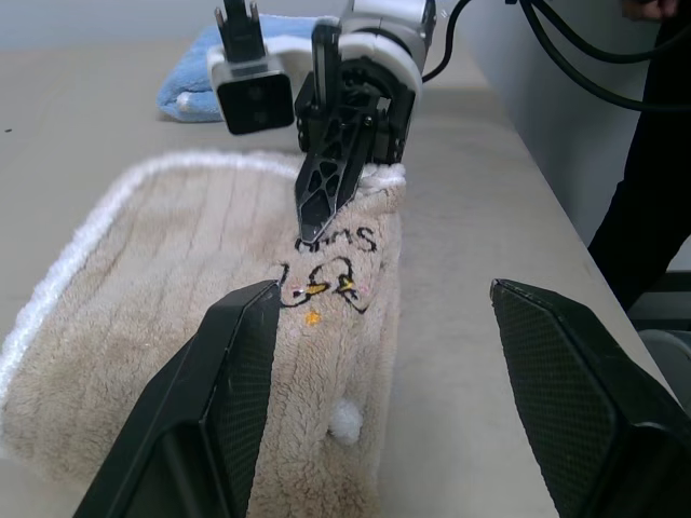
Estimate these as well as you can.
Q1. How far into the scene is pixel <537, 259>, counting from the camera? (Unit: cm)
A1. 22 centimetres

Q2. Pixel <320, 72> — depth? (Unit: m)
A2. 0.20 metres

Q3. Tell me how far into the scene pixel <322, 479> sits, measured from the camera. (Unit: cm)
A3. 13 centimetres

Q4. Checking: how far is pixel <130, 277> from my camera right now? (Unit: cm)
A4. 17 centimetres

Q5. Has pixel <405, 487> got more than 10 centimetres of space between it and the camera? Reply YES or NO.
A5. YES

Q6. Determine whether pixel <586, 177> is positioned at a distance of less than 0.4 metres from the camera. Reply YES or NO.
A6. NO

